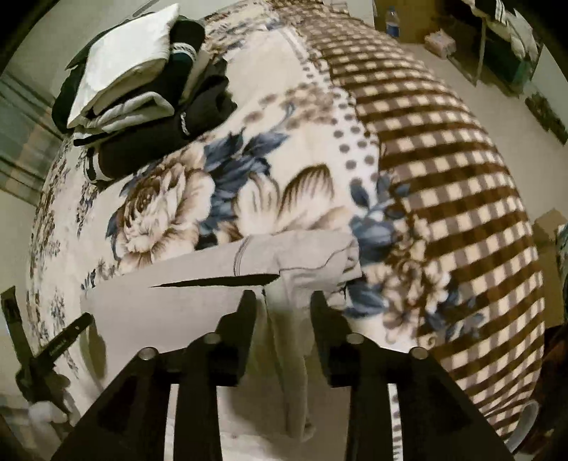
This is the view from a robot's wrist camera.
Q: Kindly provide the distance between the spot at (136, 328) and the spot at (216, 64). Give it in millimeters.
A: 422
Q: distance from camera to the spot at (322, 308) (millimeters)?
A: 98
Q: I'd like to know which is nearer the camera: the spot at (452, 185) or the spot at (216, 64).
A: spot at (452, 185)
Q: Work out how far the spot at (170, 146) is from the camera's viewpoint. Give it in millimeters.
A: 245
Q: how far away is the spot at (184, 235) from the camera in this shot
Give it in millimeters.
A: 208
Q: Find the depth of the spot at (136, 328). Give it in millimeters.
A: 179
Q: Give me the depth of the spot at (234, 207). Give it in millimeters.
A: 198
